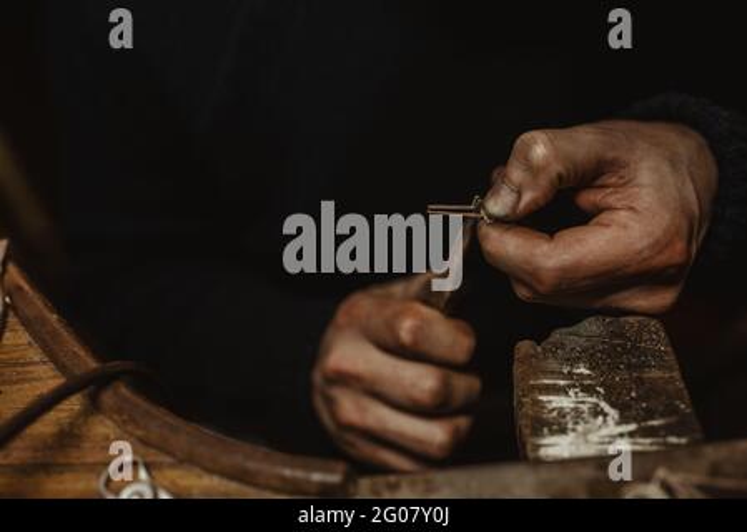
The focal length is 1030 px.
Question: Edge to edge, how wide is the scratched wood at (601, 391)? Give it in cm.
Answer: 7.5

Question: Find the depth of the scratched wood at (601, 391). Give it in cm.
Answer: 45.4

